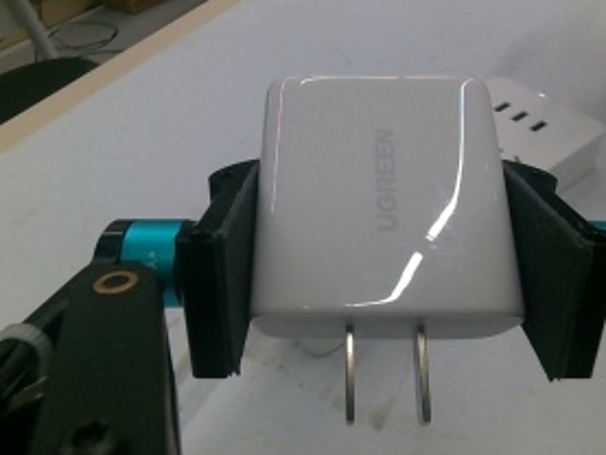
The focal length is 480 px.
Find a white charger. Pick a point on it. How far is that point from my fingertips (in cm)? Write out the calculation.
Where the fingertips would meet: pixel (375, 223), depth: about 11.4 cm
White charger: pixel (383, 248), depth: about 7.6 cm
Forward = object depth - fingertip depth = 7.6 - 11.4 = -3.8 cm
Right of the fingertips: about -0.2 cm
Down from the fingertips: about 0.1 cm
Total distance = sqrt(forward^2 + right^2 + down^2) = sqrt((-3.8)^2 + (-0.2)^2 + 0.1^2) = 3.8 cm
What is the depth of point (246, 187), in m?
0.079
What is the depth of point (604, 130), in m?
0.277
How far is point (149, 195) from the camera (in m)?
0.324
